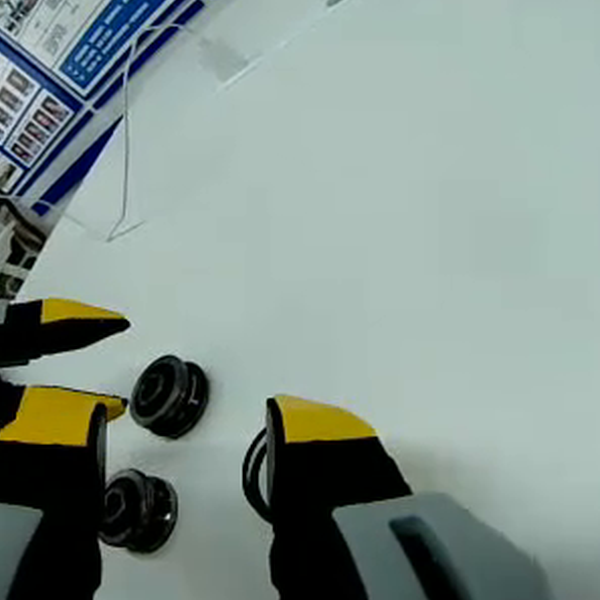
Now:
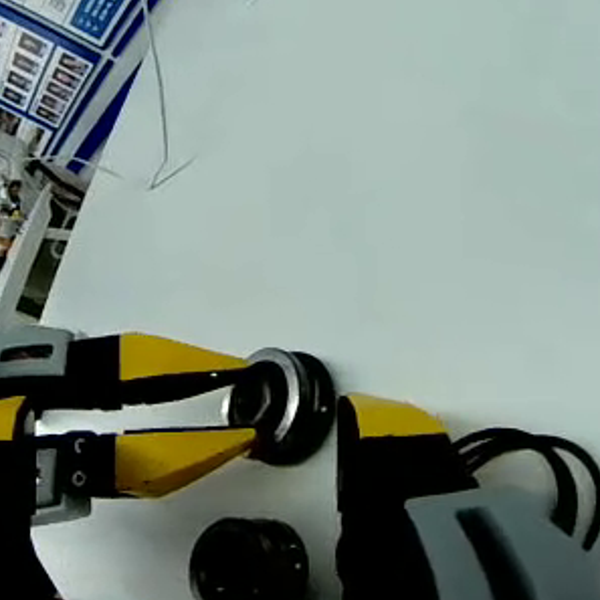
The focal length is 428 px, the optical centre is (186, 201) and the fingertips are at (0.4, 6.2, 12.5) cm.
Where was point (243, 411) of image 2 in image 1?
[143, 394]
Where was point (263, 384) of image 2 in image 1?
[160, 377]
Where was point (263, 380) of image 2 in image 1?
[160, 375]
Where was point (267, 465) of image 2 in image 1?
[155, 435]
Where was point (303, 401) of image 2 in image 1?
[182, 392]
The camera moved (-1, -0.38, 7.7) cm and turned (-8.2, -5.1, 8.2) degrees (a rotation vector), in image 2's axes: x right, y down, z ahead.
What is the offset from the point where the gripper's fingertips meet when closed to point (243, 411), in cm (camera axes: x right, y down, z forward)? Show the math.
Same point in image 1: (143, 394)
Lens distortion: large, but it has little effect on this depth
With the camera's turn undone = (143, 394) rotated by (8.2, 5.1, -8.2) degrees = (205, 325)
Disparity in y = 325 − 411 = -86 px
Pixels from centre = 325 − 201 = 124 px
Depth = (focal length × move down − pixels from centre × move ahead) / disparity = (428 × (-0.38) − 124 × 7.7) / (-86) = (-162.64 − 954.8) / (-86) = -1117.44 / (-86) = 13.0 cm
Right of the camera ≈ 1.9 cm
Down from the camera ≈ 7.0 cm
Offset = (right, down, depth) − fingertips = (1.9, 7.0, 13.0) − (0.4, 6.2, 12.5) = (1.5, 0.8, 0.5) cm
Between the fingers? yes
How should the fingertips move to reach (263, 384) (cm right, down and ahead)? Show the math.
Same point in image 1: (160, 377)
Lens distortion: large, but it has little effect on this depth
With the camera's turn undone = (160, 377) rotated by (8.2, 5.1, -8.2) degrees = (218, 308)
Disparity in y = 308 − 384 = -76 px
Pixels from centre = 308 − 201 = 107 px
Depth = (focal length × move down − pixels from centre × move ahead) / disparity = (428 × (-0.38) − 107 × 7.7) / (-76) = (-162.64 − 823.9) / (-76) = -986.54 / (-76) = 13.0 cm
Right of the camera ≈ 2.5 cm
Down from the camera ≈ 6.0 cm
Offset = (right, down, depth) − fingertips = (2.5, 6.0, 13.0) − (0.4, 6.2, 12.5) = (2.1, -0.2, 0.5) cm
Between the fingers? maybe
